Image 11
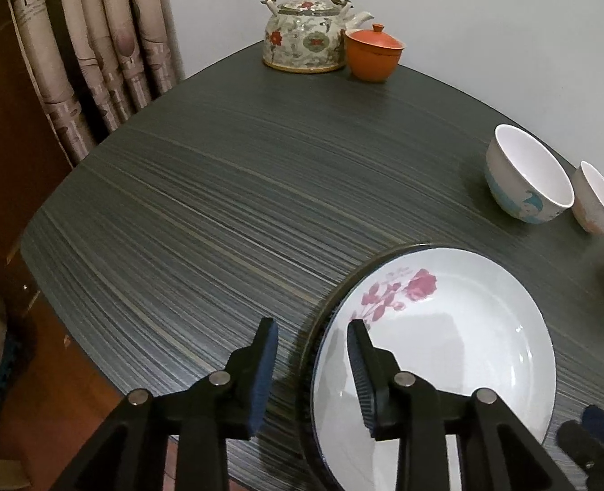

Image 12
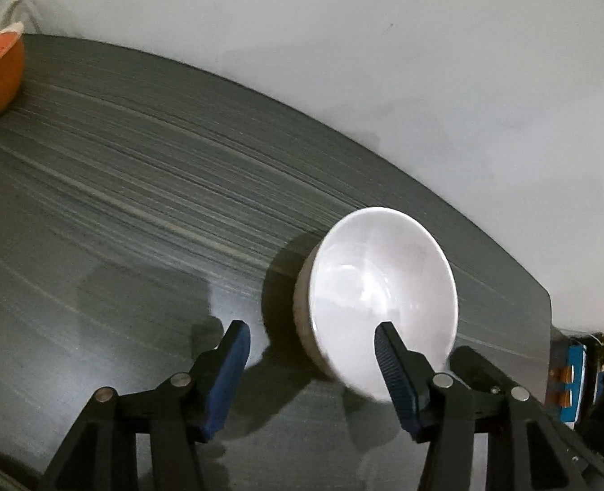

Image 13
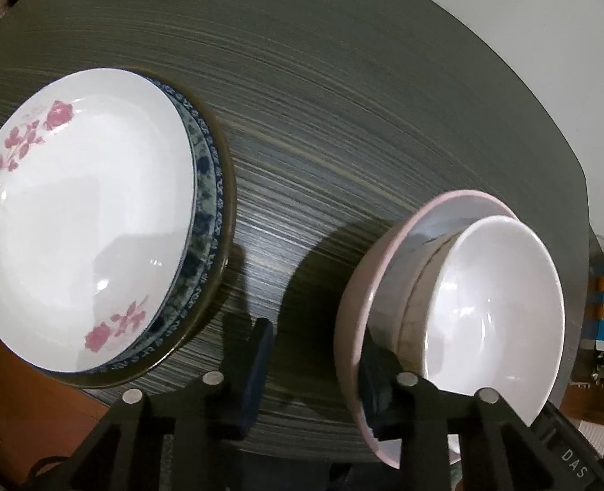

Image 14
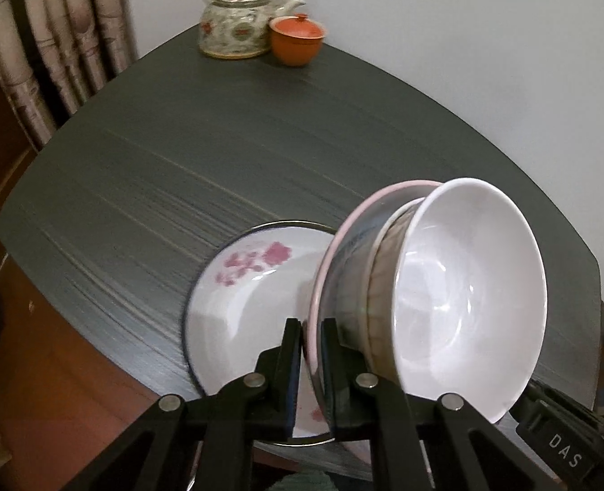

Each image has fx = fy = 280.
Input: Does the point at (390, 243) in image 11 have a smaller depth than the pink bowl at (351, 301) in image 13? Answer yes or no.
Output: No.
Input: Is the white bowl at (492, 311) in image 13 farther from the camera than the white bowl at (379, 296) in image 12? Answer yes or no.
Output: No.
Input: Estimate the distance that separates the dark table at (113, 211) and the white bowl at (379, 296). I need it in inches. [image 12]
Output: 7.4
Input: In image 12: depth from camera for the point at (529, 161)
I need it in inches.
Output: 7.0
